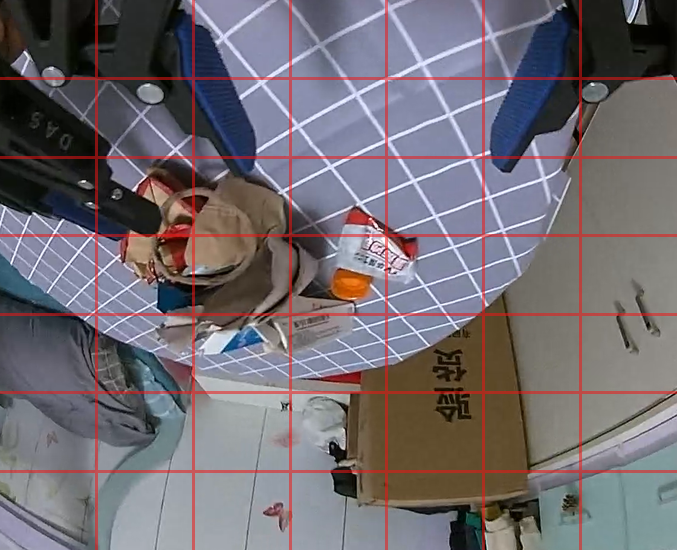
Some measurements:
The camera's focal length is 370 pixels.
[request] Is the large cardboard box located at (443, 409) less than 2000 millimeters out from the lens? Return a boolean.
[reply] true
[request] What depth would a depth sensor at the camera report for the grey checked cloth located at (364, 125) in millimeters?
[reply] around 193 millimeters
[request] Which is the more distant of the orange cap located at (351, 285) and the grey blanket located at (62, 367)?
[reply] the grey blanket
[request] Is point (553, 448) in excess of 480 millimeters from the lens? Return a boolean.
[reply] true
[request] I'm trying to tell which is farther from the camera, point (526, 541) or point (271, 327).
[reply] point (526, 541)
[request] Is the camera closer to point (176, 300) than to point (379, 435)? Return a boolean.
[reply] true
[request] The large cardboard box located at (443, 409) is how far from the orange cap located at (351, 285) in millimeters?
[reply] around 787 millimeters
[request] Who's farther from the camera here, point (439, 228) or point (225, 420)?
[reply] point (225, 420)
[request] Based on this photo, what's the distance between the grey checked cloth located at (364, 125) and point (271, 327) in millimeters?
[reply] around 138 millimeters
